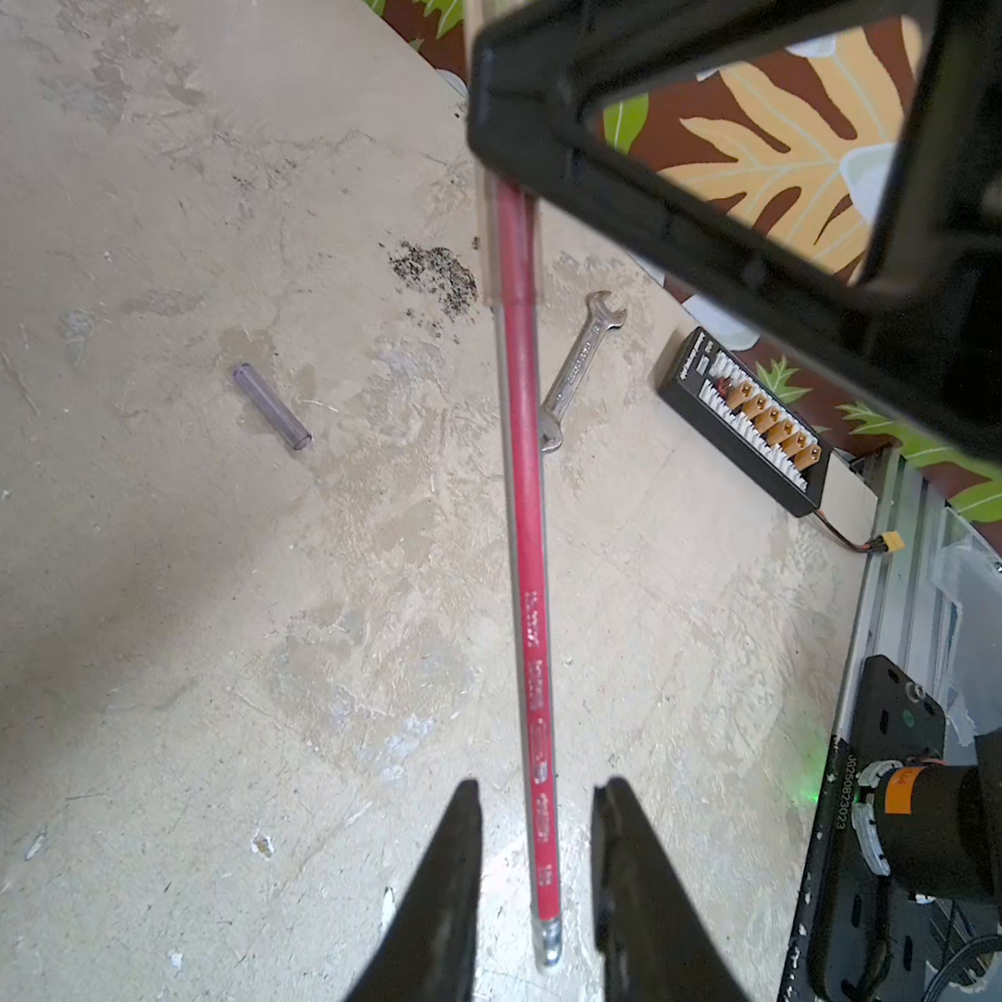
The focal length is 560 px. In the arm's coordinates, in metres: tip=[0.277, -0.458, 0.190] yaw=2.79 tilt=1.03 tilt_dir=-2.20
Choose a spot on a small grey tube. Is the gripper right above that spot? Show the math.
Small grey tube: at (247, 377)
Where the gripper would land: (366, 818)
Gap right in the picture ~ -0.085 m
Gap up in the picture ~ 0.177 m
Picture right, in the arm's axes = (cos(yaw), sin(yaw)) = (cos(2.79), sin(2.79)) = (-0.939, 0.344)
Picture up, in the arm's axes = (-sin(yaw), cos(yaw)) = (-0.344, -0.939)
Move = gap right * picture right + gap up * picture up = -0.085 * (-0.939, 0.344) + 0.177 * (-0.344, -0.939) = (0.019, -0.195) m
Target = tip + move = (0.277, -0.458) + (0.019, -0.195) = (0.296, -0.653) m
Length of the move = sqrt(0.019**2 + (-0.195)**2) = 0.196 m
Lined up (within 0.02 m)? 0.196 >= 0.02, so no
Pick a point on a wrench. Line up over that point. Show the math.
Wrench: at (604, 321)
Where the gripper would land: (366, 818)
Gap right in the picture ~ 0.122 m
Gap up in the picture ~ 0.296 m
Picture right, in the arm's axes = (cos(yaw), sin(yaw)) = (cos(2.79), sin(2.79)) = (-0.939, 0.344)
Picture up, in the arm's axes = (-sin(yaw), cos(yaw)) = (-0.344, -0.939)
Move = gap right * picture right + gap up * picture up = 0.122 * (-0.939, 0.344) + 0.296 * (-0.344, -0.939) = (-0.216, -0.236) m
Target = tip + move = (0.277, -0.458) + (-0.216, -0.236) = (0.061, -0.694) m
Length of the move = sqrt((-0.216)**2 + (-0.236)**2) = 0.320 m
Lined up already (within 0.02 m)? 0.320 >= 0.02, so no
